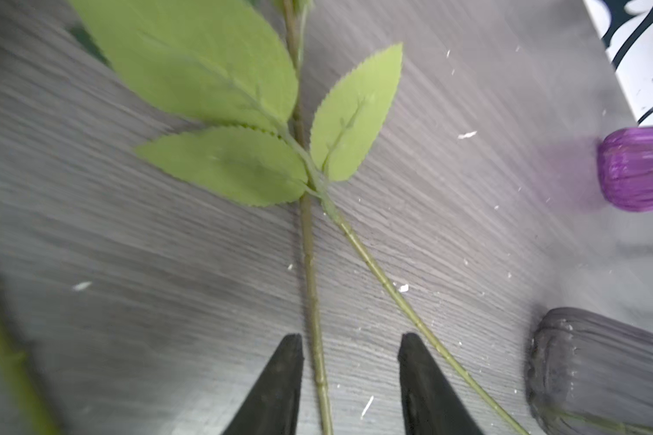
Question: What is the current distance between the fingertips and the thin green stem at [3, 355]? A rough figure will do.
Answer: Roughly 9 centimetres

